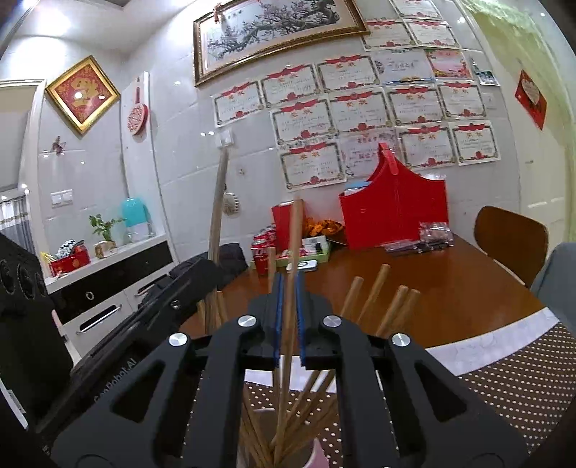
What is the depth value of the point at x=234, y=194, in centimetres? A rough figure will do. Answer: Around 111 cm.
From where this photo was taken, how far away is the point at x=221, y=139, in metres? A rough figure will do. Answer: Around 1.07 m.
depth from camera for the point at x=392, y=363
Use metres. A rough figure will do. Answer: Around 0.06 m.
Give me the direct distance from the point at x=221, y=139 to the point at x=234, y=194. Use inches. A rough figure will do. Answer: Around 12 in.
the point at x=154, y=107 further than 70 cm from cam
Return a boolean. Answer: True
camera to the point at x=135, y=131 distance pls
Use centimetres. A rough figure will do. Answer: Around 112 cm.
